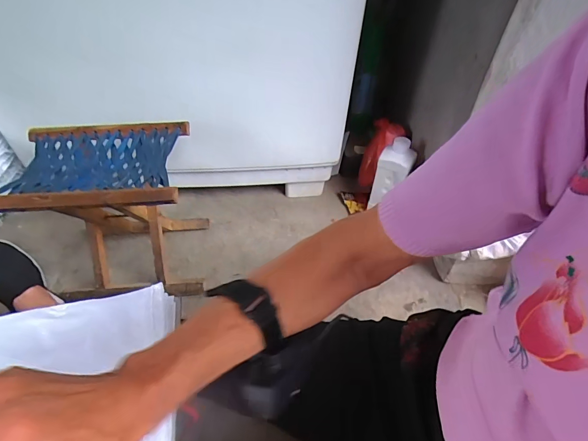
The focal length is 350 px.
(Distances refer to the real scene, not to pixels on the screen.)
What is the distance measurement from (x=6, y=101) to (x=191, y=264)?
0.551 meters

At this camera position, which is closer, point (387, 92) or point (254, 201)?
point (254, 201)

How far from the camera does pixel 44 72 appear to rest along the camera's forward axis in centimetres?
70.0

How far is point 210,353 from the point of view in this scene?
250 mm

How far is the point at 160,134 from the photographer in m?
0.670

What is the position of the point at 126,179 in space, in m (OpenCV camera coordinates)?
(-0.291, -0.071, 0.599)

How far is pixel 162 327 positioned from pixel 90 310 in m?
0.102

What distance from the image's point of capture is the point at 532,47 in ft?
2.194

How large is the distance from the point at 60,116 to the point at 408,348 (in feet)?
2.786

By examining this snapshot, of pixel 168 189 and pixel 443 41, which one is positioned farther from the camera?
pixel 443 41

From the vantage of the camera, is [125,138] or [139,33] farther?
[125,138]

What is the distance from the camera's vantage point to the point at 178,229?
842 mm

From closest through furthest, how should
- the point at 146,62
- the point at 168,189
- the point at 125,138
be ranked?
the point at 168,189
the point at 146,62
the point at 125,138

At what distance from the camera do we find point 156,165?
61.4 centimetres

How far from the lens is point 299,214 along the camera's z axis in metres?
0.893

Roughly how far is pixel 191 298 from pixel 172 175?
0.305 metres

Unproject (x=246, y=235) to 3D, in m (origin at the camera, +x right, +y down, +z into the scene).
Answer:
(-0.113, 0.037, 0.826)

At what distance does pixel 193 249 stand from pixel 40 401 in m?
0.650

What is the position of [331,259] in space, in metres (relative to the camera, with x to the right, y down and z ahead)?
(0.032, 0.033, 0.300)

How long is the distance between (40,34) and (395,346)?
817 millimetres

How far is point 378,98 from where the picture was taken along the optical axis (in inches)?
41.20

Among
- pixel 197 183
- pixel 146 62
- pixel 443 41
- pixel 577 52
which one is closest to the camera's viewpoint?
pixel 577 52

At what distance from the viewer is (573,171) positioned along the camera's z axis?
194 millimetres
